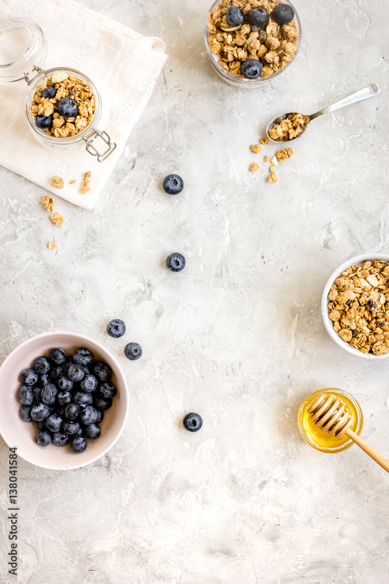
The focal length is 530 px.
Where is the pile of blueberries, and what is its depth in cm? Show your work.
Location: (66, 397)
Opposite edges: (47, 445), (83, 347)
Size in the image = sqrt((83 - 47)**2 + (445 - 347)**2) = 104 px
Physical size ~ 9.4 cm
Depth = focal length * physical size / size in the image = 530 * 9.4 / 104 = 47.9 cm
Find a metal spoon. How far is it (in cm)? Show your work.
Location: (328, 110)
Opposite edges: (266, 134), (380, 87)
Size in the image = sqrt((380 - 266)**2 + (134 - 87)**2) = 123 px
Physical size ~ 12.1 cm
Depth = focal length * physical size / size in the image = 530 * 12.1 / 123 = 52.1 cm
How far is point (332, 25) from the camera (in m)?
0.526
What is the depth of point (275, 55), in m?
0.485
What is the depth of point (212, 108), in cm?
52.4
